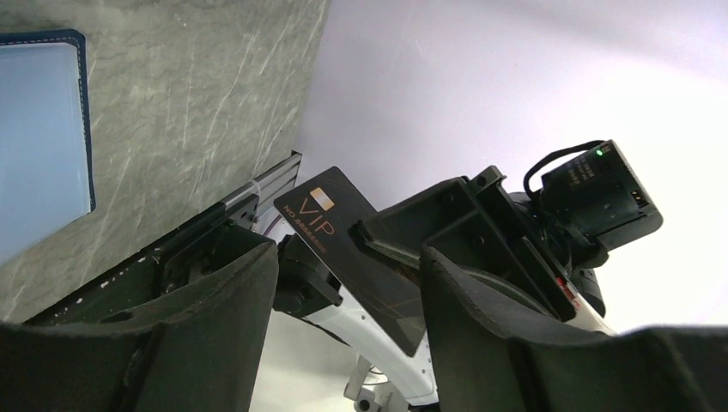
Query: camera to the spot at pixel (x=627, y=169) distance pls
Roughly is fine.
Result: 9 inches
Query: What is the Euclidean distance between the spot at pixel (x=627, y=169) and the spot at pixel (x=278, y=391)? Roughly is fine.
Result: 45 inches
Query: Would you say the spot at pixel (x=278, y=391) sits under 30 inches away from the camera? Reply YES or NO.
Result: NO
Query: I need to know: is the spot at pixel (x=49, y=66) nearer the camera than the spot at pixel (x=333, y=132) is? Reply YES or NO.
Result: YES
